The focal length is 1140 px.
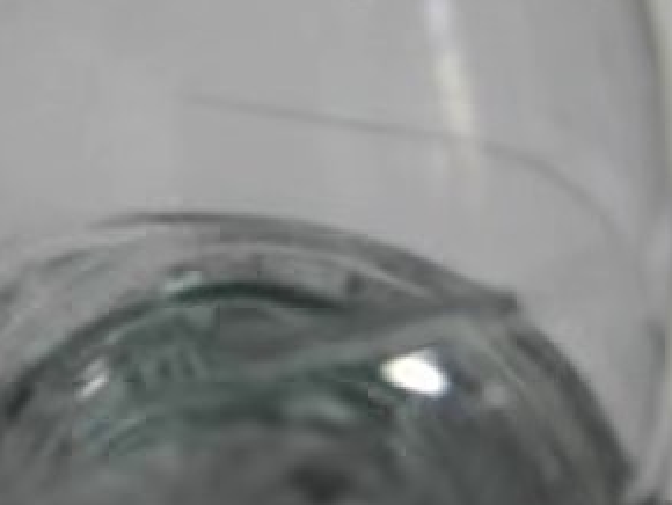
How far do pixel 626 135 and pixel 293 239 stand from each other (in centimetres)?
9.0

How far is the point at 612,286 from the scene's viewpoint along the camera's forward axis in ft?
0.783

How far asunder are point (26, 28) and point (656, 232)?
0.555ft

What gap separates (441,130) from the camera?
0.274 meters

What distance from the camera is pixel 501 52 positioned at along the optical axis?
301 millimetres

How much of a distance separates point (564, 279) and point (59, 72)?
5.36 inches

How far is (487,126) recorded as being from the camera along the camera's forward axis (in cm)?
27.8

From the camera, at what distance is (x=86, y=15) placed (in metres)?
0.308

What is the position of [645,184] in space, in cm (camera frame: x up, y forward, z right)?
(1.6, 26.4, 6.9)

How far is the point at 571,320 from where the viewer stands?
0.754ft

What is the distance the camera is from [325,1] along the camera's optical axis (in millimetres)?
317

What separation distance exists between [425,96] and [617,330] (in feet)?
0.275

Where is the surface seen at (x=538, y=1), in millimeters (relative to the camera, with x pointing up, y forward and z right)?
(70, 321, 56)

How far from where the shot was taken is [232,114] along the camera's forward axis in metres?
0.275

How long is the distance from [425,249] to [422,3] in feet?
0.340

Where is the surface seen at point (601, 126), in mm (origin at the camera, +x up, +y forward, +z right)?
(30, 279, 63)

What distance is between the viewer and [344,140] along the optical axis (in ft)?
0.882
